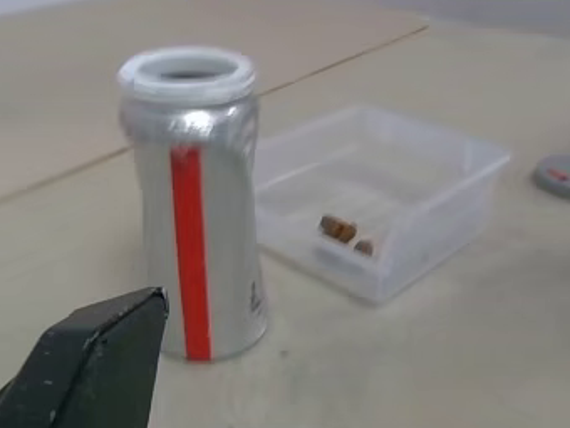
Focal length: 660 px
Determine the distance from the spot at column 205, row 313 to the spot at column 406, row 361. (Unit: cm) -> 7.8 centimetres
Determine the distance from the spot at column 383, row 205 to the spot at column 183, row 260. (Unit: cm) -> 14.6 centimetres
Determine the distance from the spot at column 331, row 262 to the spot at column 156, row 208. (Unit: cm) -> 8.9 centimetres
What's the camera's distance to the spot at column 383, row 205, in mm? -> 346 millimetres
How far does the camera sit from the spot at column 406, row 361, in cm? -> 24.6 centimetres
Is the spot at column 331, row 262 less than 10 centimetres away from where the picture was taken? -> no
